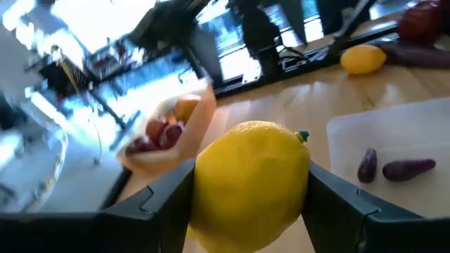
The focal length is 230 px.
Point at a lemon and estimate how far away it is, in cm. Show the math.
Pixel: (363, 59)
Edge pixels: (363, 45), (363, 73)
Size in the image = 73 − 45 = 28 px
Physical size ≈ 5.3 cm
Distance = focal length × physical size / size in the image = 230 × 5.3 / 28 = 43.5 cm
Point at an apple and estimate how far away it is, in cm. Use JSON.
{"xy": [157, 124], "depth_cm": 55.0}
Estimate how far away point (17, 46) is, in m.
2.797
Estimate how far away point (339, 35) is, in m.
0.507
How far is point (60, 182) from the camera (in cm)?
279.3
